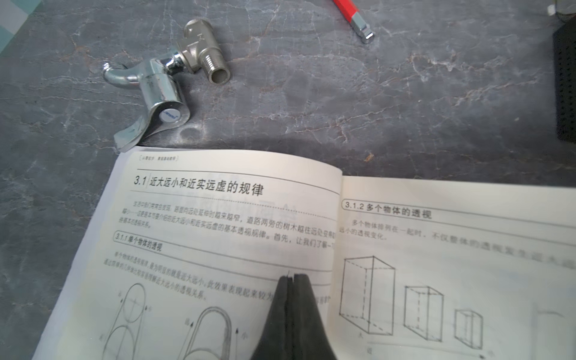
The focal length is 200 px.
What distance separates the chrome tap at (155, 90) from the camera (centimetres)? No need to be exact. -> 15 cm
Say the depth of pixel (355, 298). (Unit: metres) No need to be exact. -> 0.12 m
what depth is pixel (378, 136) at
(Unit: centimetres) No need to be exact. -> 16 cm
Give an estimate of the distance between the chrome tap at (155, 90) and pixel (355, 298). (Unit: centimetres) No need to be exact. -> 19 cm
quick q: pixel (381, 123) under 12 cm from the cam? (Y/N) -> N
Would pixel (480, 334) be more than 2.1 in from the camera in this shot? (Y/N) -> Y
